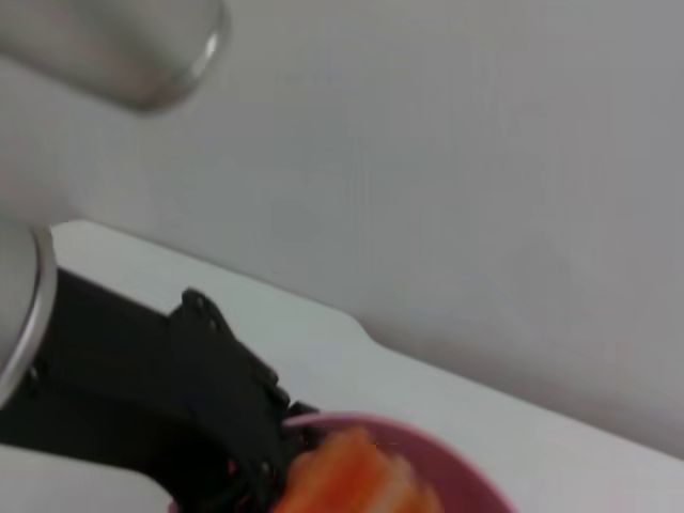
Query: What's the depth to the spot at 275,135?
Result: 50.6 cm.
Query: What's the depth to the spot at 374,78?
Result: 43.5 cm.
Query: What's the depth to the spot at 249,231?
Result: 57.7 cm.
